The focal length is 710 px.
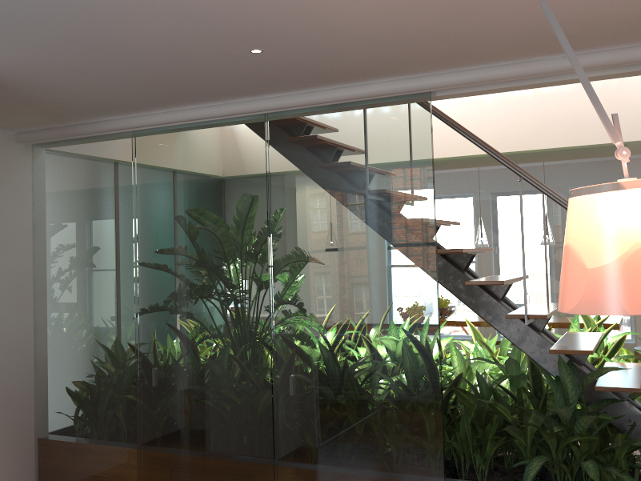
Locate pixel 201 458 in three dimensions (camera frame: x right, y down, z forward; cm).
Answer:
(-67, 121, 399)

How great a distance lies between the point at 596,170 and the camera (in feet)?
17.8

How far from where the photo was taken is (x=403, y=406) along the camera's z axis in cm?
349

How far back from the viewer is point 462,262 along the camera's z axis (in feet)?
13.0

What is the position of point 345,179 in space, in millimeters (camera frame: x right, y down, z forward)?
(127, -312, 3625)

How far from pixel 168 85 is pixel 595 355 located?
3.17m

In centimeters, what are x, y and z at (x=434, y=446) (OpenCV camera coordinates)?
(55, 98, 342)

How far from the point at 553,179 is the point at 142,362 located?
3.41 metres

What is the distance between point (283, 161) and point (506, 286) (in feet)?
4.51

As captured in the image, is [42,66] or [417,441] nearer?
[42,66]

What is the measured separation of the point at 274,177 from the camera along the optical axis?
12.5ft

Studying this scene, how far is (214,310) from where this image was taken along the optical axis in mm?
3957

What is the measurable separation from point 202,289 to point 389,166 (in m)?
1.28

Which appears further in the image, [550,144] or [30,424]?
[550,144]

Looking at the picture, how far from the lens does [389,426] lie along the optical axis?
11.5 ft

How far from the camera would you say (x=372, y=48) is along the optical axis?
9.50 feet

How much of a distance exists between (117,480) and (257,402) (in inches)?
44.8

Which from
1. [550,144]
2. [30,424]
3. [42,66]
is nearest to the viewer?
[42,66]

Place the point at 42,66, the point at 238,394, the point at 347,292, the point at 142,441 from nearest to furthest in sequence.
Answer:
the point at 42,66
the point at 347,292
the point at 238,394
the point at 142,441

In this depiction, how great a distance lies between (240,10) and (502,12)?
928 mm

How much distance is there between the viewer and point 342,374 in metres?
3.63

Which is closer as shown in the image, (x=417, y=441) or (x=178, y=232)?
(x=417, y=441)

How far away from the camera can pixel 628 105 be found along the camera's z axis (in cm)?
520
